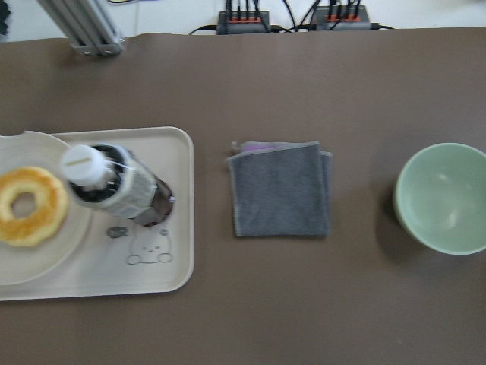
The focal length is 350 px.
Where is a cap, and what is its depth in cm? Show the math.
Position in the image: (83, 163)
Opposite edges: (61, 165), (105, 165)
Size in the image = 105 - 61 = 44 px
Actual size ≈ 3.8 cm
Depth = focal length · actual size / size in the image = 350 · 3.8 / 44 = 30.2 cm
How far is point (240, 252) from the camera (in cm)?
46.5
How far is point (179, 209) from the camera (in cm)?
47.8
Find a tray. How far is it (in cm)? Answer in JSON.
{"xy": [122, 258], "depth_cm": 46.7}
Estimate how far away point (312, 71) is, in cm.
51.5
